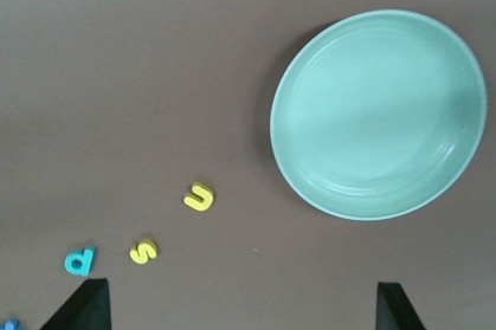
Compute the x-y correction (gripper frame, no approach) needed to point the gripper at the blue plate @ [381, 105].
11.1 cm to the right; 4.8 cm up.
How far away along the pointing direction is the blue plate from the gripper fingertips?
Roughly 27.1 cm.
